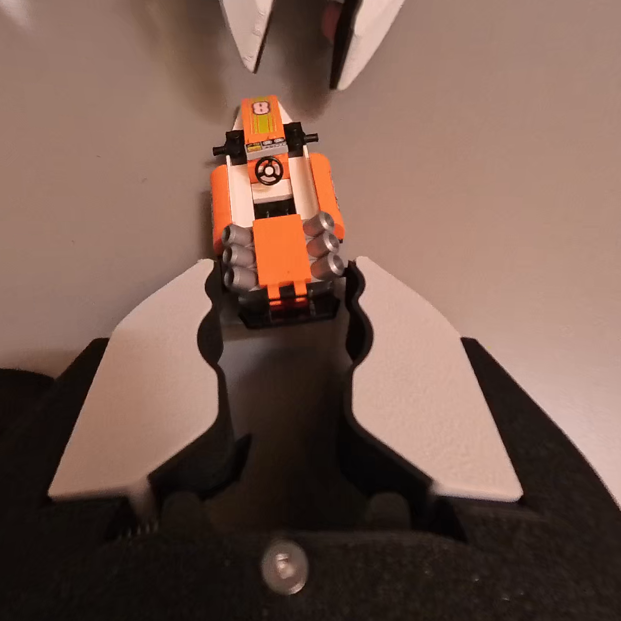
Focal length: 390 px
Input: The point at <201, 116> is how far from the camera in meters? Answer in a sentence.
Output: From the lens, the point at <201, 116> is about 0.177 metres away.
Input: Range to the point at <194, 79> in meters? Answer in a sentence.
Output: The point at <194, 79> lies at roughly 0.183 metres from the camera.
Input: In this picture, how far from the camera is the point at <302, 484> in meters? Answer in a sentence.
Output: The scene depth at the point at <302, 484> is 0.137 metres.
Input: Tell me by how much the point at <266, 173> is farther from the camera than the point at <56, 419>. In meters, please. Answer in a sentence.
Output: The depth of the point at <266, 173> minus the depth of the point at <56, 419> comes out to 0.075 metres.
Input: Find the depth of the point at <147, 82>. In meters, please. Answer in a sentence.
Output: The estimated depth of the point at <147, 82> from the camera is 0.183 metres.
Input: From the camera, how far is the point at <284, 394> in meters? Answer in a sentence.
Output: The distance from the camera to the point at <284, 394> is 0.144 metres.
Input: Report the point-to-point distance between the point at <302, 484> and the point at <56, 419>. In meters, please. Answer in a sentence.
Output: The straight-line distance between the point at <302, 484> and the point at <56, 419> is 0.087 metres.
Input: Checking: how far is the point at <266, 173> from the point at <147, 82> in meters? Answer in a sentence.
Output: The distance of the point at <266, 173> from the point at <147, 82> is about 0.095 metres.
